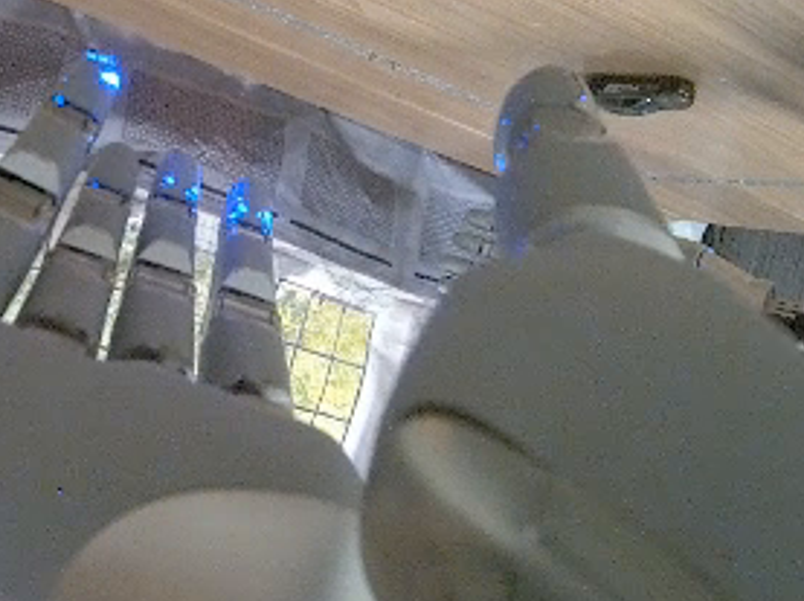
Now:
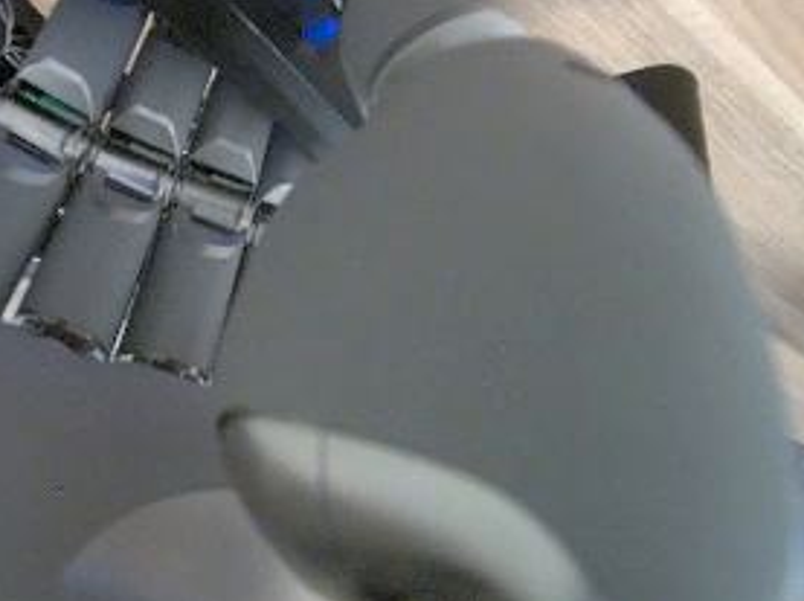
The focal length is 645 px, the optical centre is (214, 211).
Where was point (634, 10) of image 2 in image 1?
out of view
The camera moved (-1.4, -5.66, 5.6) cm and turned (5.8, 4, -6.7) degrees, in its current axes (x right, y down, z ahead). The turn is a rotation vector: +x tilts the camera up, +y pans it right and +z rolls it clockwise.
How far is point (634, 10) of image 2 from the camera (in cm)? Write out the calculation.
In image 1: out of view, so can't triangulate
Depth by eye ~ 19.1 cm
